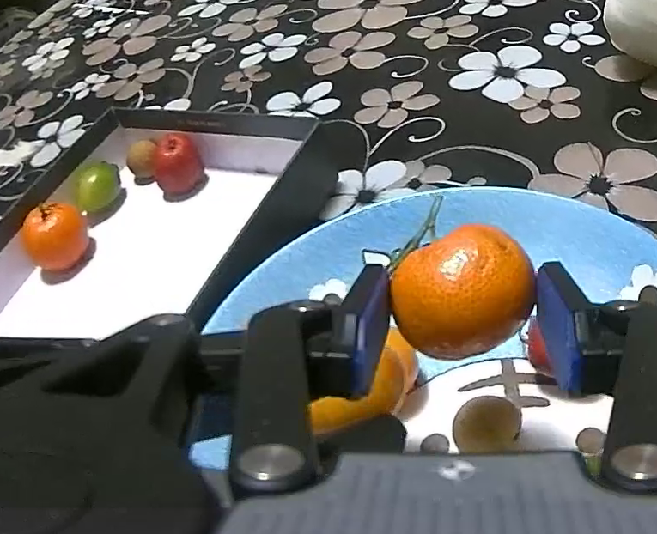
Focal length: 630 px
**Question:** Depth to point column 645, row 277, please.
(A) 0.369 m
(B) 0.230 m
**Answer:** B

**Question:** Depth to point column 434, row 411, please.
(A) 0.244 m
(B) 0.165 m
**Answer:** A

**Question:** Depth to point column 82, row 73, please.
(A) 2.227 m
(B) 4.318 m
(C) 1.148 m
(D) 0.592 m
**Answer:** D

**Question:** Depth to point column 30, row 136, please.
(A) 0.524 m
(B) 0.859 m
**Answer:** A

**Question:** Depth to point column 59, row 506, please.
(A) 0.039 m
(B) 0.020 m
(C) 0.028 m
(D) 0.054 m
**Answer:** D

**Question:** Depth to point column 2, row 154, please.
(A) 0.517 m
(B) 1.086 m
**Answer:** A

